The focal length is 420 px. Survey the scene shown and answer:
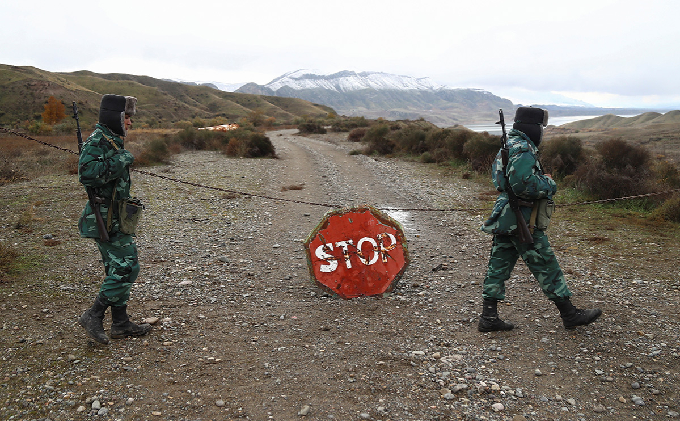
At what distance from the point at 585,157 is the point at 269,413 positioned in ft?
43.6

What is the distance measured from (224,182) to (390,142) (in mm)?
10900

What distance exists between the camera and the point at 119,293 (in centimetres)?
400

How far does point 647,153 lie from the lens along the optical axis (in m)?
10.5

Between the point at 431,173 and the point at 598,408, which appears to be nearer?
the point at 598,408

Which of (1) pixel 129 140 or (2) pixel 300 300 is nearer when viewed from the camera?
(2) pixel 300 300

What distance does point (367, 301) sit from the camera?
5023 mm

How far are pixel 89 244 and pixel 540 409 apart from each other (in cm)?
706

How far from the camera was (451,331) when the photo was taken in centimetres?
432

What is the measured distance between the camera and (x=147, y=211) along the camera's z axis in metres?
9.95

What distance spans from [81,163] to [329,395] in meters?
2.96

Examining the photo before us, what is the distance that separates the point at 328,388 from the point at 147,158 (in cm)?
1675

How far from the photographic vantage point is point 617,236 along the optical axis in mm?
7336

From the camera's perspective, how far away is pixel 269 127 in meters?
56.0

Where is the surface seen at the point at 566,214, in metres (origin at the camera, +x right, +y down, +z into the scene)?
(4.90, 0.08, 9.05)

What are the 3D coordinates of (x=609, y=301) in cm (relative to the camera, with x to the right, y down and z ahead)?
(308, 104, 477)

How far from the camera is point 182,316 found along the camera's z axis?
4.62m

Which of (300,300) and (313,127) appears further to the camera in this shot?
(313,127)

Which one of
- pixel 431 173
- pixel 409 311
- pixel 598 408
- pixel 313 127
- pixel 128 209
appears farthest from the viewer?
pixel 313 127

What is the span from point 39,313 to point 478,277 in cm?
535

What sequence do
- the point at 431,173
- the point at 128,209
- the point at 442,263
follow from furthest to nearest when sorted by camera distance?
1. the point at 431,173
2. the point at 442,263
3. the point at 128,209

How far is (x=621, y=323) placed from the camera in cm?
426

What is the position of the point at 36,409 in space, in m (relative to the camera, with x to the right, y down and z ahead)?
(-2.19, 1.44, 3.02)
